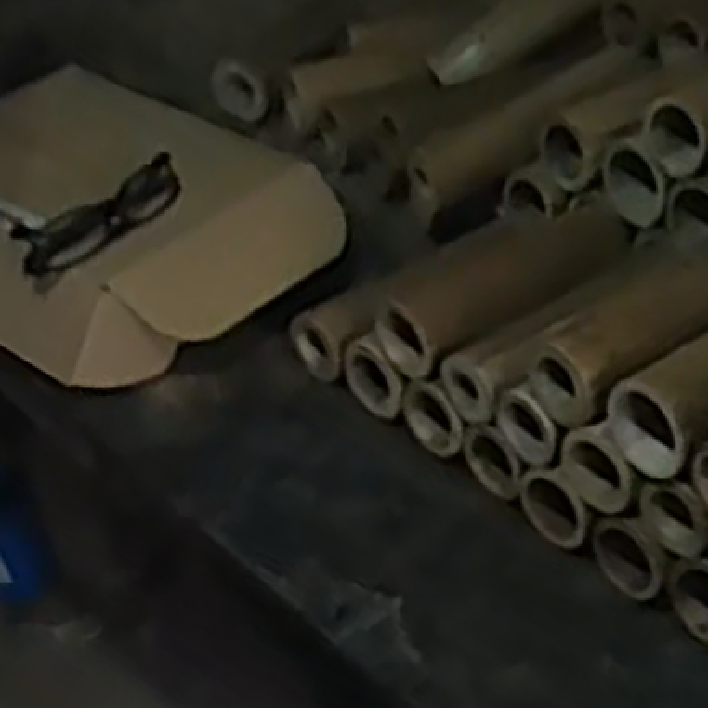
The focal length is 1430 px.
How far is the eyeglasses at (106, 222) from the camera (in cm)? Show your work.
Endpoints: (22, 258), (180, 181)
True size ≈ 11.6 cm
Apparent size = √((180 - 22)² + (258 - 181)²) = 176 px
Depth = focal length × true size / apparent size = 1430 × 11.6 / 176 = 94.2 cm
